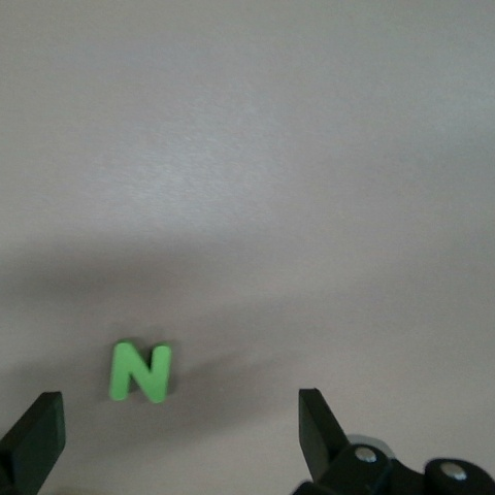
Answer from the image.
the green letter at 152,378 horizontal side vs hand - left
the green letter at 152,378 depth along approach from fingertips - 1.5in
